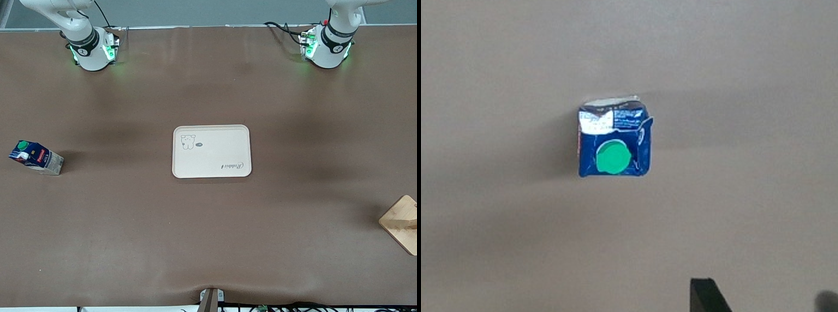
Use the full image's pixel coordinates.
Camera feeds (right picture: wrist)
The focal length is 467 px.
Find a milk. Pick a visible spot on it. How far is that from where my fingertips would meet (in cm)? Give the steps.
Where the fingertips would meet: pixel (552, 287), depth ≈ 16.4 cm
Milk: pixel (613, 143), depth ≈ 44.4 cm
Forward = object depth - fingertip depth = 44.4 - 16.4 = 28.0 cm
Right of the fingertips ≈ 3.9 cm
Down from the fingertips ≈ -3.6 cm
Straight-line distance = √(forward² + right² + down²) = √(28.0² + 3.9² + (-3.6)²) = 28.5 cm
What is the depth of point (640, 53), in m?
0.634
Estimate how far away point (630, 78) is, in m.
0.638
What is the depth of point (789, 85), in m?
0.634
